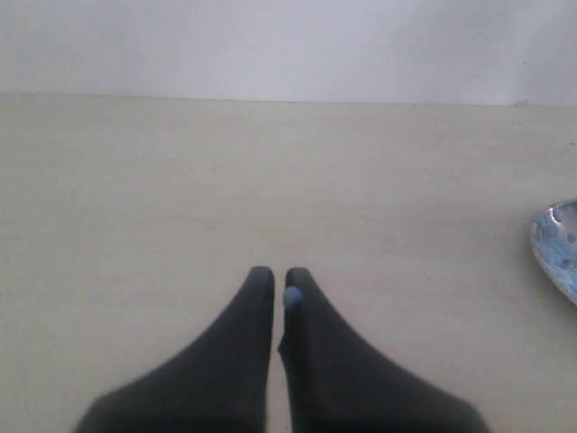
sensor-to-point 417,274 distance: 14in.
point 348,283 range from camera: 14in.
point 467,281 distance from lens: 14in.
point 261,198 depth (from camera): 18in.
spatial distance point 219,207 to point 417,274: 8in.
